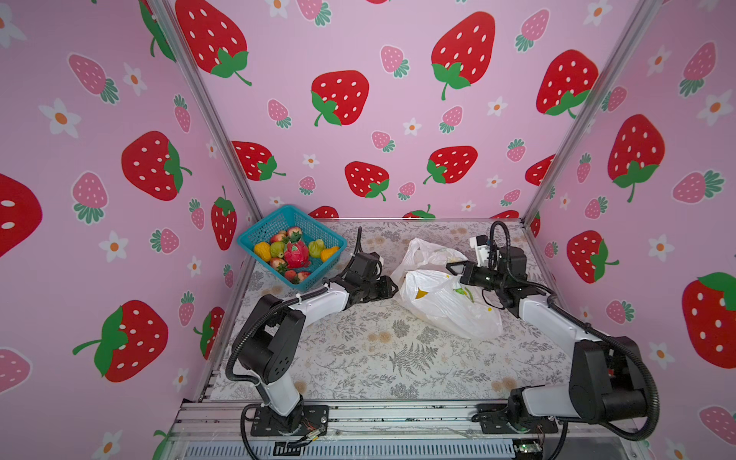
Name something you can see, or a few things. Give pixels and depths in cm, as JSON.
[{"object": "red fake apple", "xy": [277, 238], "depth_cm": 111.0}, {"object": "yellow fake lemon", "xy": [263, 249], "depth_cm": 106.7}, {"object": "aluminium base rail frame", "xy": [457, 430], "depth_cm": 74.5}, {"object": "small red fake strawberry", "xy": [280, 264], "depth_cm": 102.4}]
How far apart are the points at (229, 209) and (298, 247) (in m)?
0.294
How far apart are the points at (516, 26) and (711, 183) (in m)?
0.580
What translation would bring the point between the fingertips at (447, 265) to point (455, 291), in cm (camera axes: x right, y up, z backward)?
0.8, -6.9, 6.3
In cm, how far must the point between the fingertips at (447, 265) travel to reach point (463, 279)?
9.7
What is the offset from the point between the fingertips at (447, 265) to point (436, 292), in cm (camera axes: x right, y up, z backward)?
-5.3, -6.7, 9.0
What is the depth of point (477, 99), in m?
0.890
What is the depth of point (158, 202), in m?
0.702
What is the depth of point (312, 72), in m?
0.826
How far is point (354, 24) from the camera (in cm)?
74.4
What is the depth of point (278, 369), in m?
0.486
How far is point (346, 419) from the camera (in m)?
0.771
